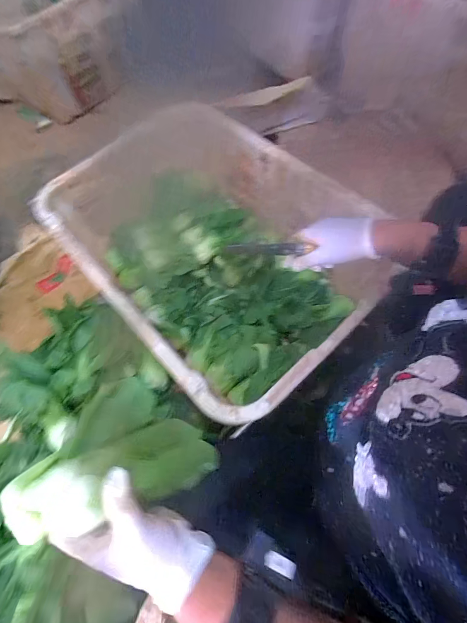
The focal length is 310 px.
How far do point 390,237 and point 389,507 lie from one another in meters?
0.310

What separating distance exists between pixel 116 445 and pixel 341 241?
0.365 meters

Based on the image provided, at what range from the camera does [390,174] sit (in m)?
0.948

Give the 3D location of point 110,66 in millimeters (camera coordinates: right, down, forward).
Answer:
(-558, -1111, 1364)

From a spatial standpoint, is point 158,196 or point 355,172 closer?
point 158,196

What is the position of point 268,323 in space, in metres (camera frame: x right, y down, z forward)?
(0.084, 0.027, 0.758)

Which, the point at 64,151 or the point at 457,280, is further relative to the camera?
the point at 64,151

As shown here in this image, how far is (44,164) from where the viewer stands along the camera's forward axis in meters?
1.487

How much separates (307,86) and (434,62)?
0.318 m

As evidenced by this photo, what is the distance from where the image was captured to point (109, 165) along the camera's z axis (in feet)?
2.506

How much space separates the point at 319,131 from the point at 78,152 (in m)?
1.167

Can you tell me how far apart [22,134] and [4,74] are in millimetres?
216

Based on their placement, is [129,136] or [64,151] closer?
[129,136]

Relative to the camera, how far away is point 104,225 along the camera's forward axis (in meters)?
0.826

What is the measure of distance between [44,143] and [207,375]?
143.4 cm

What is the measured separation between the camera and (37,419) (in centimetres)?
58.7

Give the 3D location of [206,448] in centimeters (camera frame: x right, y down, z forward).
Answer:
(-3.3, 16.1, 37.0)

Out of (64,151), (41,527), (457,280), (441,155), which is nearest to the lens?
(41,527)

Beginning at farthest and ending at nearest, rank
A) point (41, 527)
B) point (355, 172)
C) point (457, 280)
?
point (355, 172), point (457, 280), point (41, 527)

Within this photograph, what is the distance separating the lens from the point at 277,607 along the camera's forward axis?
0.274 meters

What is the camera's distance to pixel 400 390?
0.828 feet

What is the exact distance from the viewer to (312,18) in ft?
3.043

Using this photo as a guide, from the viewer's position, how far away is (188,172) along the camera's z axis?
815 mm
